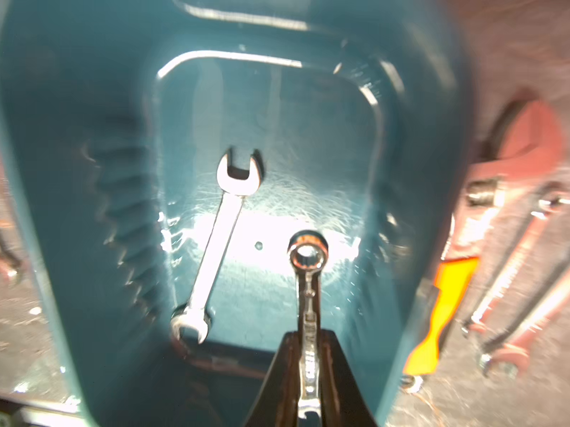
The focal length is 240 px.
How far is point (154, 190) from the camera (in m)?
0.15
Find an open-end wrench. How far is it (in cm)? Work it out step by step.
Pixel: (554, 198)
Edges: (464, 333), (562, 186)
Apparent size = √((562 - 464)² + (333 - 186)²) = 177 px
Physical size ≈ 11.1 cm
Depth = focal length · physical size / apparent size = 240 · 11.1 / 177 = 15.1 cm
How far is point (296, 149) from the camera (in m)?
0.14
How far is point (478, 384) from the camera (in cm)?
19.7
